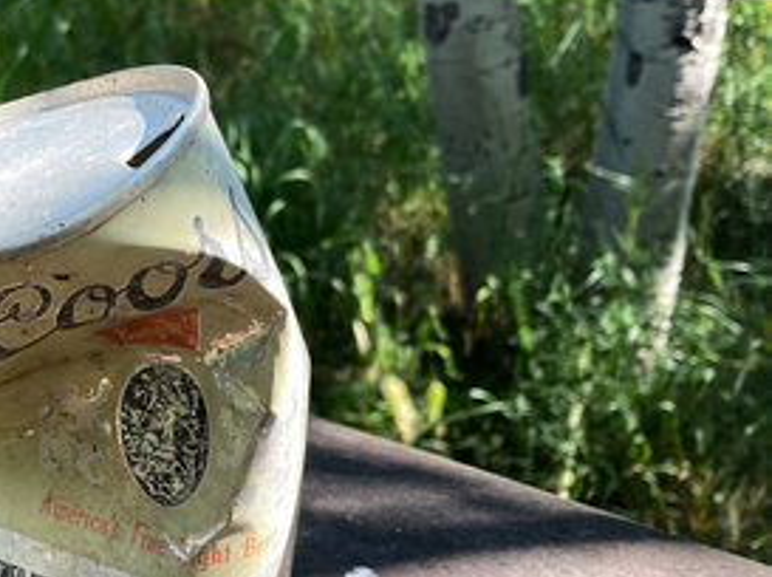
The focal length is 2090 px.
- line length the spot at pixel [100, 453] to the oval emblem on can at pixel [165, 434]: 0.012 m.
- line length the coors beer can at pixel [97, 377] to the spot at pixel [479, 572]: 0.122 m.
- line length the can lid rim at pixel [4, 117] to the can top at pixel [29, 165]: 0.033 m.
